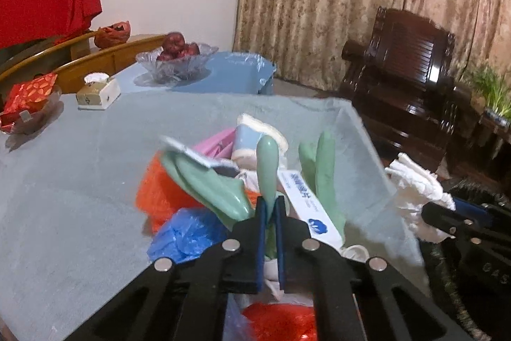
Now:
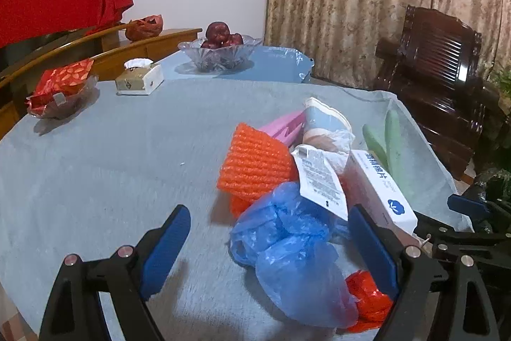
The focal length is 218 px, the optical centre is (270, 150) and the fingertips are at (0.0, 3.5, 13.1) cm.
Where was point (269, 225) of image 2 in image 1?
[171, 246]
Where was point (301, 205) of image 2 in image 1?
[191, 228]
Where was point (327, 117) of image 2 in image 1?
[258, 134]
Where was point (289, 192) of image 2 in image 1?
[183, 216]
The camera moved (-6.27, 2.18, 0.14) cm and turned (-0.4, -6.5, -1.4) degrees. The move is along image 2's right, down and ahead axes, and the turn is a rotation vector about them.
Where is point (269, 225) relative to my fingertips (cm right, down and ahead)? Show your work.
Match in image 1: (171, 246)
Lens distortion: too large to triangulate
Estimated depth ~ 15.3 cm
Right of the camera ~ 0.0 cm
Down from the camera ~ 5.5 cm
Offset = (right, down, depth) - fingertips = (0.0, 5.5, 15.3) - (0.0, 3.5, 13.1) = (0.0, 2.0, 2.2) cm
Between the fingers? no
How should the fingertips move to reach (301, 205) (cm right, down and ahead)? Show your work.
Match in image 1: (191, 228)
Lens distortion: too large to triangulate
Estimated depth ~ 14.8 cm
Right of the camera = (x - centre x) * depth / focal length = (301 - 270) * 14.8 / 218 = 2.1 cm
Down from the camera = (y - centre y) * depth / focal length = (205 - 150) * 14.8 / 218 = 3.7 cm
Offset = (right, down, depth) - fingertips = (2.1, 3.7, 14.8) - (0.0, 3.5, 13.1) = (2.1, 0.2, 1.7) cm
Between the fingers? no
